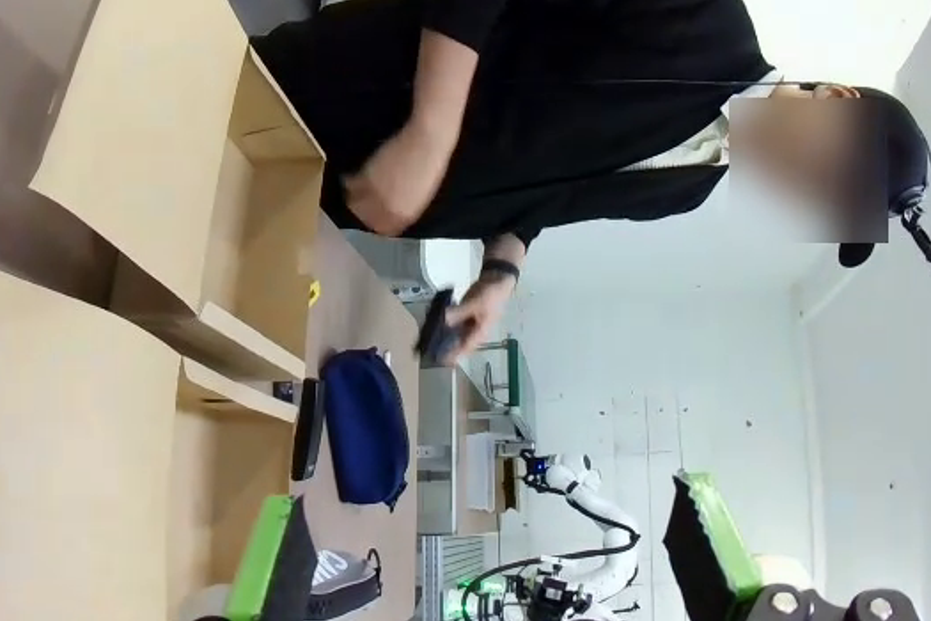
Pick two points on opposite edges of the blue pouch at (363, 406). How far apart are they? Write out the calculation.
Real size ≈ 22.0 cm
Edge pixels: (353, 349), (380, 503)
Apparent size = √((380 − 353)² + (503 − 349)²) = 156 px
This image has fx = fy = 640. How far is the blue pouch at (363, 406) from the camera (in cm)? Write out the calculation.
Depth = focal length × real size ÷ apparent size = 640 × 22.0 ÷ 156 = 90.3 cm
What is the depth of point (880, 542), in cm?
225.3
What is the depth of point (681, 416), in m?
3.27
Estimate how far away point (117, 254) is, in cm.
44.5
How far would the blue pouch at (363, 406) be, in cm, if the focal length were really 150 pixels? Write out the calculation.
Depth = focal length × real size ÷ apparent size = 150 × 22.0 ÷ 156 = 21.2 cm
